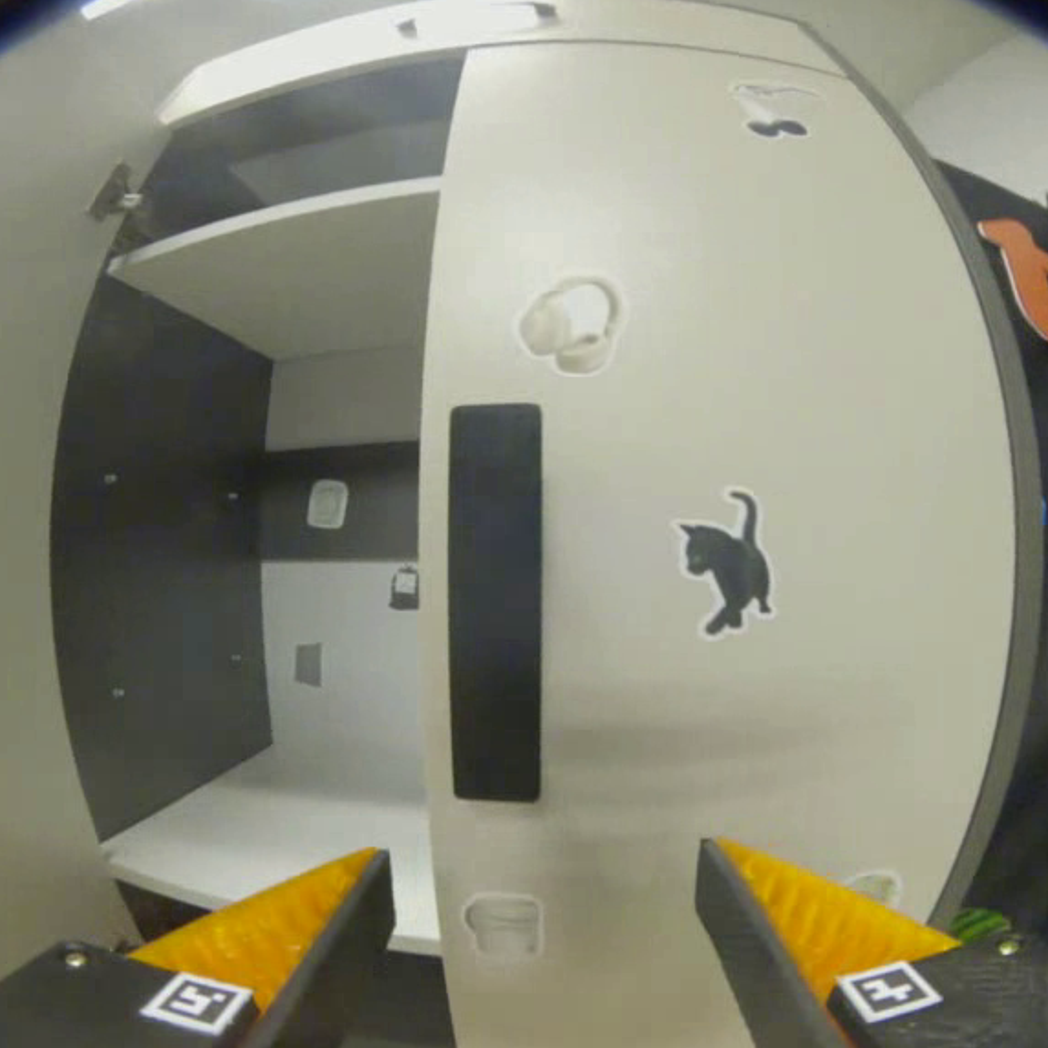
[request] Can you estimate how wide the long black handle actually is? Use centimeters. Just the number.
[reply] 2.8
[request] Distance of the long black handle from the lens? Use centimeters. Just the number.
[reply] 16.9
